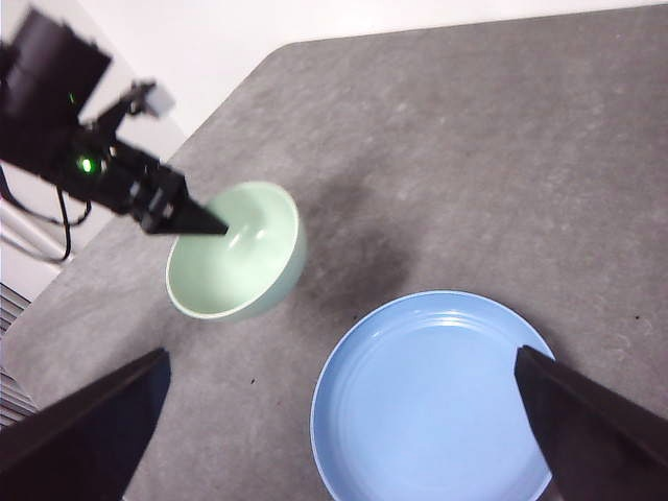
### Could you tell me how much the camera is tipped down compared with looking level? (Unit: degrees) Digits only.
43

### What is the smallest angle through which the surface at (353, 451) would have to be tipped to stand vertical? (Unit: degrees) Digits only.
73

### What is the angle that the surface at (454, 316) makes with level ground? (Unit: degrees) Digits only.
33

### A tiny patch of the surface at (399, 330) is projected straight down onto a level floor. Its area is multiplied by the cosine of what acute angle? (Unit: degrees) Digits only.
20

